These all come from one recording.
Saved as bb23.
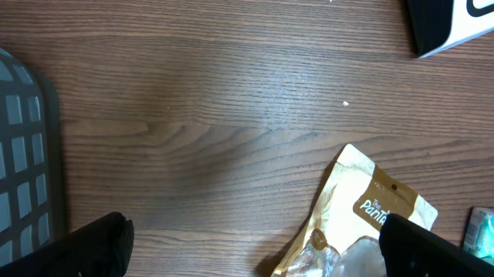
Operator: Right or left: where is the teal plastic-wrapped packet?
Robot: right
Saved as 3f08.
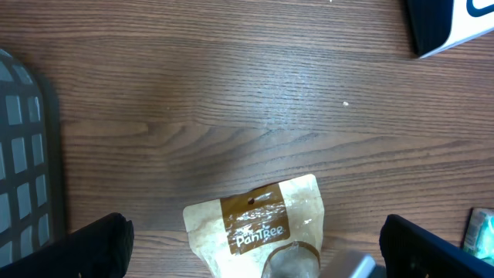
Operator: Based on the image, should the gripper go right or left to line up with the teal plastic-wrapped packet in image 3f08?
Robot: right
